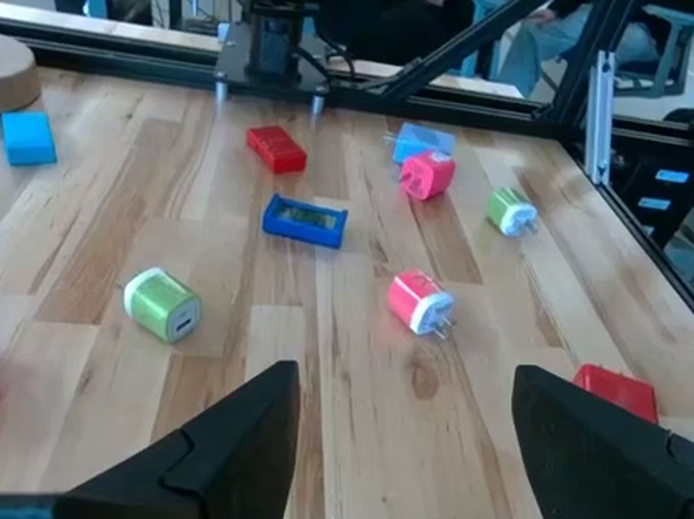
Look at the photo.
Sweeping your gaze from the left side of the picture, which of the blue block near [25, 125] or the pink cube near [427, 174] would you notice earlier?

The blue block.

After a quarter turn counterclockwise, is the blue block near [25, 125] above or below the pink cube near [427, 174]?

Below.

